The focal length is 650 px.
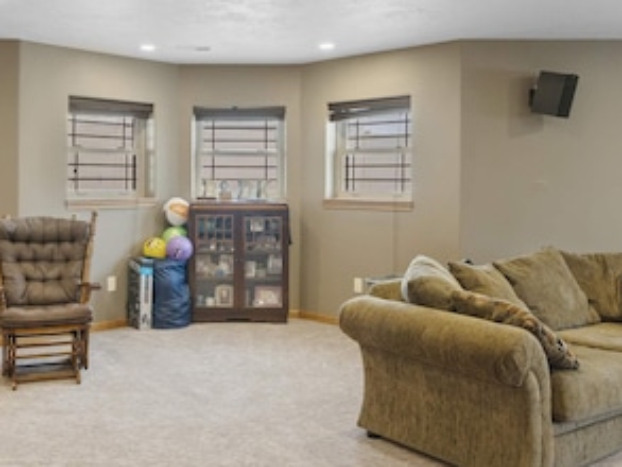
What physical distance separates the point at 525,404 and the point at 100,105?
441cm

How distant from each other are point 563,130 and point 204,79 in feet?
10.6

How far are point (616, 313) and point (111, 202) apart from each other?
4.08 metres

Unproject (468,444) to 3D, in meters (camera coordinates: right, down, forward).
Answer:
(0.68, 0.93, 3.06)

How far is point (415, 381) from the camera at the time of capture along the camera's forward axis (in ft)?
10.6

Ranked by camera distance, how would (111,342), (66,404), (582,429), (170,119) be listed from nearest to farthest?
(582,429)
(66,404)
(111,342)
(170,119)

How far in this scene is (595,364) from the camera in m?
3.28

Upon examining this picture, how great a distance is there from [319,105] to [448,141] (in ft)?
4.57

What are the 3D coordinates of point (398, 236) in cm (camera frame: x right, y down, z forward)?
(73, 2, 585)

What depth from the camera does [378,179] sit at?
617 cm

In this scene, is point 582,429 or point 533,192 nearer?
point 582,429

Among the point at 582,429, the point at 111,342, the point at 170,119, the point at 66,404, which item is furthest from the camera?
the point at 170,119

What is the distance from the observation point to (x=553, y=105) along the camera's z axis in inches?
207

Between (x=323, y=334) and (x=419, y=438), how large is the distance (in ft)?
8.71

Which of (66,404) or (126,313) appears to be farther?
(126,313)

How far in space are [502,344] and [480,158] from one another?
9.35 feet

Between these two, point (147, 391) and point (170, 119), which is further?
point (170, 119)

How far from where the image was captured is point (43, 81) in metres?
5.22

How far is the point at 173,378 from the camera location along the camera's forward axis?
173 inches

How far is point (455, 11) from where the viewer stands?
448 centimetres

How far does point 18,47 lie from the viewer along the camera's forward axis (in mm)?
5010

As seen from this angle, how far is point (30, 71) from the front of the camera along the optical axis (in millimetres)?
5114

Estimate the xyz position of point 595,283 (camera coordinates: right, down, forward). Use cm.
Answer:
(183, 31, 454)
